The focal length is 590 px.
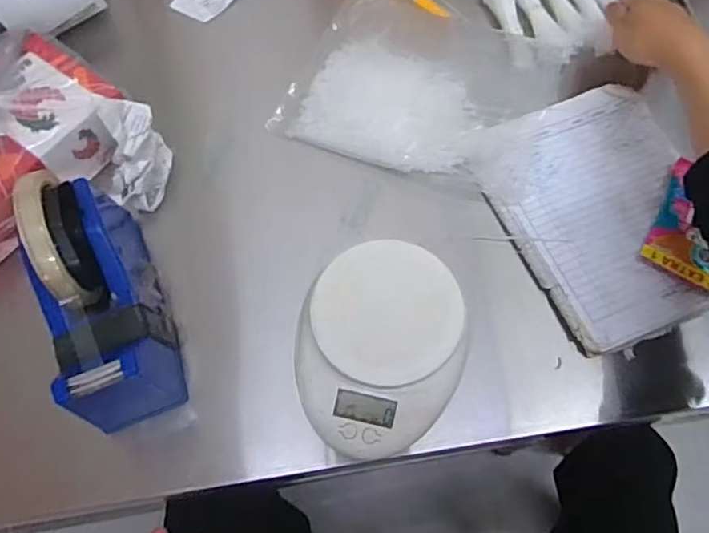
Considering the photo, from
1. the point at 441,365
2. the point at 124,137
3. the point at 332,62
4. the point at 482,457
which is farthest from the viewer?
the point at 482,457

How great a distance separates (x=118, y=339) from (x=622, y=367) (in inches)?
16.93

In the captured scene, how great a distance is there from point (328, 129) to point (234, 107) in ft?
1.163

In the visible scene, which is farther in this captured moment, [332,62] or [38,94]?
[332,62]

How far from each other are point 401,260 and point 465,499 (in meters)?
0.863

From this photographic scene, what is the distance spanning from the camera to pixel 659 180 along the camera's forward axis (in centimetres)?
48.3

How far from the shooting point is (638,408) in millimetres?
537

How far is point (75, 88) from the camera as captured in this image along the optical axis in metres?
0.470

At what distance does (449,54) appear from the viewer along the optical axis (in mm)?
543

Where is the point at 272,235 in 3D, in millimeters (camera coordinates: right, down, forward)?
(-120, -46, 879)

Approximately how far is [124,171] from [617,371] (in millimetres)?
461

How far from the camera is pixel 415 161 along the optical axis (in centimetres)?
48.8

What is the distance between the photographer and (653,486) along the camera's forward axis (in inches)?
27.10

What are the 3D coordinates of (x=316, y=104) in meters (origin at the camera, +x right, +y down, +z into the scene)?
(-0.032, -0.139, 0.506)

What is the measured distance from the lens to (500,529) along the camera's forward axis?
1113 mm

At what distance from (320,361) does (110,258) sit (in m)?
0.154

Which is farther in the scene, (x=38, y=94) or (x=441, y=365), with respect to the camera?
(x=38, y=94)

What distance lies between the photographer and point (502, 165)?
1.593 feet

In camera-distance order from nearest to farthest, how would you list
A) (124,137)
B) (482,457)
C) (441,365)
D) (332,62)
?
1. (441,365)
2. (124,137)
3. (332,62)
4. (482,457)

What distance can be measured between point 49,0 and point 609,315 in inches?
20.49

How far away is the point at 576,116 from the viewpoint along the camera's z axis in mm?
504

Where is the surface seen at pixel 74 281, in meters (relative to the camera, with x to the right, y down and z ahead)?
(-0.175, 0.009, 0.379)

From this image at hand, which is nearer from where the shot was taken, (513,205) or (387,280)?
(387,280)
